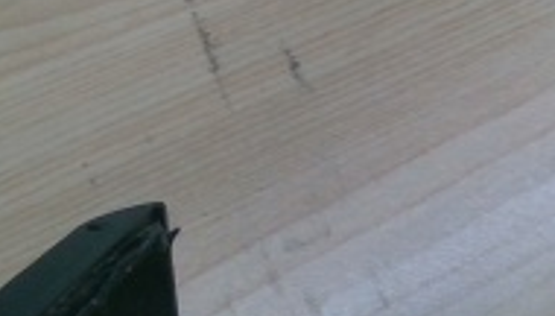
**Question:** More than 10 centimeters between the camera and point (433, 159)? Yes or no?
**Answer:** yes

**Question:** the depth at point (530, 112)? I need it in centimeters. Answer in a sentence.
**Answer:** From where the picture was taken, point (530, 112) is about 15.8 centimeters away.

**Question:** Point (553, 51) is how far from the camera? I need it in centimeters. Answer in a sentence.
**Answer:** Relative to the camera, point (553, 51) sits at a depth of 16.3 centimeters.

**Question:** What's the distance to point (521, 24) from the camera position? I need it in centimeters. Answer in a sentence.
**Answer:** The z-distance from the camera to point (521, 24) is 16.8 centimeters.

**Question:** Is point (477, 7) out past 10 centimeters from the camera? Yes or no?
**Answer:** yes

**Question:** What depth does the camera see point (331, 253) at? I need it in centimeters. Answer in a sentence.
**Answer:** The camera is separated from point (331, 253) by 15.7 centimeters.

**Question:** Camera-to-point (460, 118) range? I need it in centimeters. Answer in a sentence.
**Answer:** Seen from the camera, point (460, 118) lies at a depth of 16.2 centimeters.

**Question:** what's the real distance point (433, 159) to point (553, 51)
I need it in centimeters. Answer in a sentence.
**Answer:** The direct distance between point (433, 159) and point (553, 51) works out to 4.5 centimeters.

